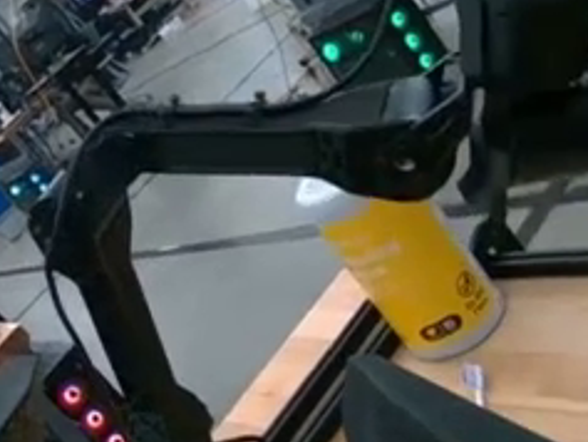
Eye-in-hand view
Checking: how far is the spot at pixel 207,214 from the spot at pixel 229,296 in centimeters? Round it.
=> ~107 centimetres.
What depth does the camera see the spot at pixel 28,396 at in centimeters? Round it.
=> ~9 centimetres.
So how far is the spot at pixel 197,170 from the spot at pixel 28,396 in centimeters? Round it.
=> ~49 centimetres.
Not the pixel distance, the real one: how far is the spot at pixel 204,36 from the spot at pixel 403,140 in centimeters? Round it.
=> ~510 centimetres.
the depth at the spot at pixel 204,36 in centimeters? Round it.
=> ~542 centimetres.
I'm trying to figure out how much farther back the spot at pixel 229,296 is than the spot at pixel 403,140. Any idea in centimeters? Round it.
=> ~294 centimetres.
Please report the distance between the lens and the spot at pixel 207,214. Report lengths in centimeters. Round it.
=> ~444 centimetres.
How far does the spot at pixel 197,170 lie from the point of view of this shot in centimeters? Round it.
=> ~57 centimetres.
